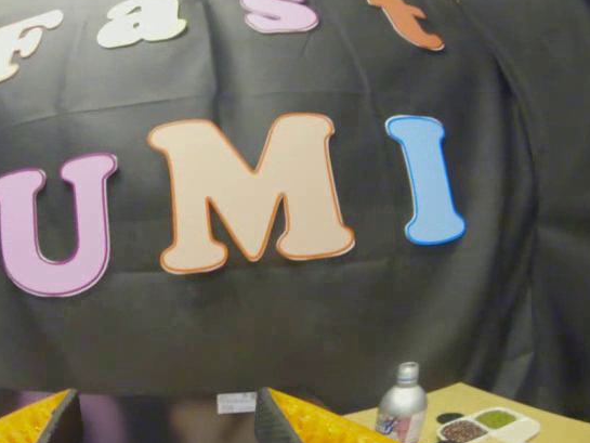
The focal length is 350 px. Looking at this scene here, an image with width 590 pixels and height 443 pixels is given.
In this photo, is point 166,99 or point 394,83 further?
point 394,83

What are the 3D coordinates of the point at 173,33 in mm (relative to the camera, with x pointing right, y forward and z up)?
(-244, 714, 534)

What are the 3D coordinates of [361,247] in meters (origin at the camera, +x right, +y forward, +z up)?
(0.127, 0.662, -0.052)

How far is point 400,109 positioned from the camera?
29.00 inches

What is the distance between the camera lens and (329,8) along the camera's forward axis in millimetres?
796

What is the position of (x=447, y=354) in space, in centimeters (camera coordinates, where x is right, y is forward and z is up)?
(35.6, 67.0, -30.3)

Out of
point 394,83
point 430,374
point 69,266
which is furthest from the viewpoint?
point 394,83

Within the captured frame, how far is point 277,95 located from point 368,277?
442mm

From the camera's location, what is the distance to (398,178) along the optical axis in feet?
2.298

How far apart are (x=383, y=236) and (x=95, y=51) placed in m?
0.812

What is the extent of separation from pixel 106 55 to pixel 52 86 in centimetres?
15.7

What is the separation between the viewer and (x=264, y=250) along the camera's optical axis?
2.055 feet

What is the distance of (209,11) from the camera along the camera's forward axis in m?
0.740

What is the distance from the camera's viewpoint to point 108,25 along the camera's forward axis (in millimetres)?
707

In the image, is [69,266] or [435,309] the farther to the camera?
[435,309]

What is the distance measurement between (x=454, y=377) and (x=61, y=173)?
985 millimetres

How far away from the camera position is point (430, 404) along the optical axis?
22.87 inches

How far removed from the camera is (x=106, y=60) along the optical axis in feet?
2.218

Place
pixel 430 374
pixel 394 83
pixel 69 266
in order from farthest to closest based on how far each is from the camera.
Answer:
pixel 394 83
pixel 430 374
pixel 69 266

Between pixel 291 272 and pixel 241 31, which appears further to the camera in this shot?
pixel 241 31

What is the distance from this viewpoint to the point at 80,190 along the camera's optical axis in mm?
594

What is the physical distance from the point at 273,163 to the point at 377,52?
0.456 m

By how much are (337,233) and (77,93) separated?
0.656 metres
